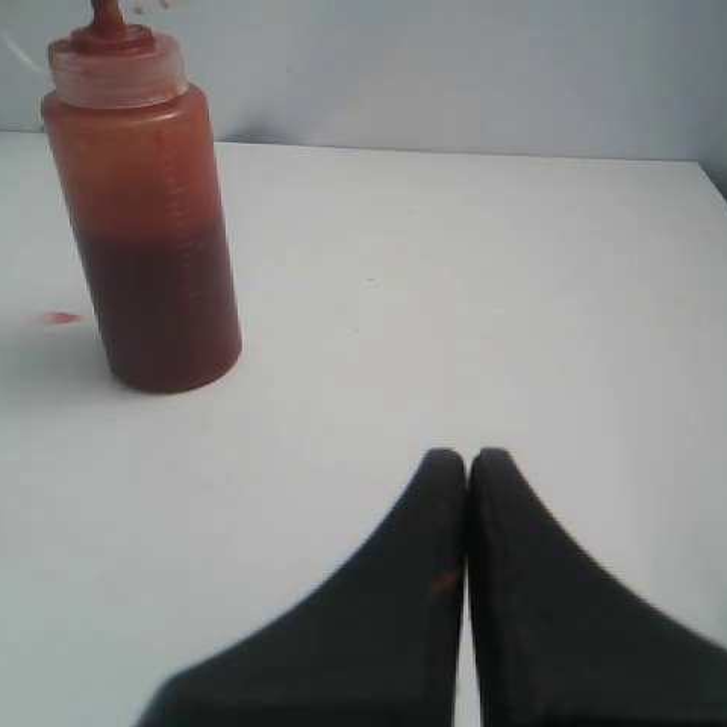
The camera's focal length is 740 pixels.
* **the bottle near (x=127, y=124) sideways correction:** Left: 0.138m.
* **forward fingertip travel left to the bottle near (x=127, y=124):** 0.232m.
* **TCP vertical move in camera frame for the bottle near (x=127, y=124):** Up.
